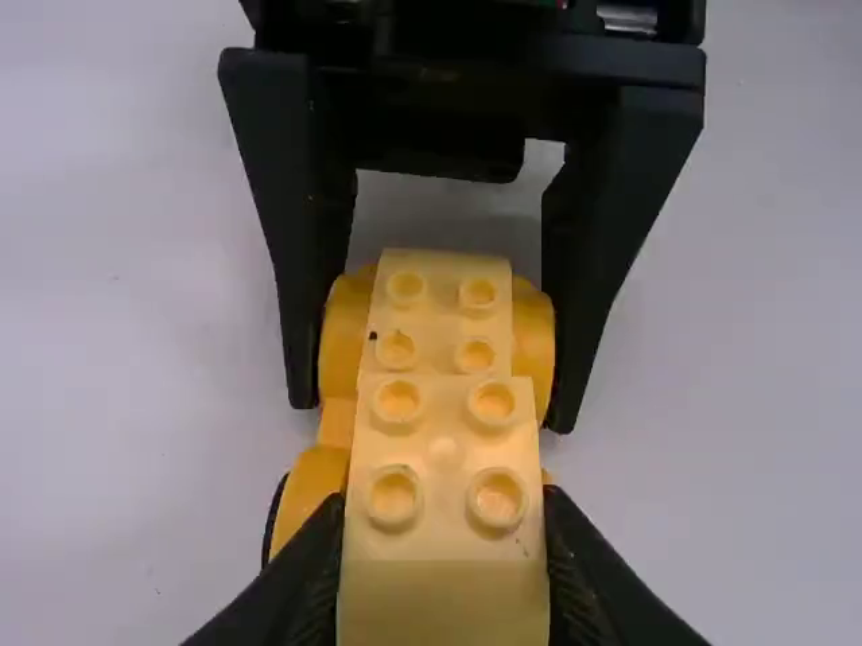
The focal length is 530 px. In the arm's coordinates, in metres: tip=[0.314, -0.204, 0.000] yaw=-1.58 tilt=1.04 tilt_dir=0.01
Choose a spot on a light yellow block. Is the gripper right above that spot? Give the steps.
Light yellow block: pixel (445, 528)
Spot straight below the gripper: (445, 518)
Gap right in the picture ≈ 0.001 m
Gap up in the picture ≈ -0.004 m
Picture right, in the arm's axes = (cos(yaw), sin(yaw)) = (cos(-1.58), sin(-1.58)) = (-0.009, -1.000)
Picture up, in the arm's axes = (-sin(yaw), cos(yaw)) = (1.000, -0.009)
Move = gap right * picture right + gap up * picture up = 0.001 * (-0.009, -1.000) + (-0.004) * (1.000, -0.009) = (-0.004, -0.001) m
New position = tip + move = (0.314, -0.204) + (-0.004, -0.001) = (0.310, -0.205) m
Length of the move = sqrt((-0.004)^2 + (-0.001)^2) = 0.004 m
Lined up (within 0.02 m)? 0.004 < 0.02, so yes
